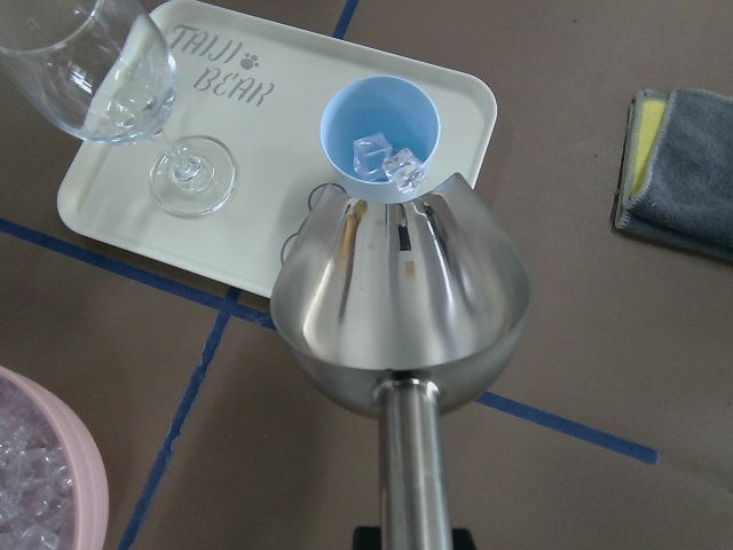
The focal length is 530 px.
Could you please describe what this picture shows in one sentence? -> A shiny scoop is held next to a light blue cup containing clear ice-like cubes, on a pale tray with a stemmed glass, while a pink tub of similar cubes and a folded grey and yellow cloth sit nearby on a brown surface marked with blue tape.
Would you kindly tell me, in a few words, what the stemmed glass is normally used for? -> Drinking wine or other beverages
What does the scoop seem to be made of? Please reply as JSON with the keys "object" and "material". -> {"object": "scoop", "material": "metal"}
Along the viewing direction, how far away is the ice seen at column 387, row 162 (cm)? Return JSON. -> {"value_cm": 38.0}
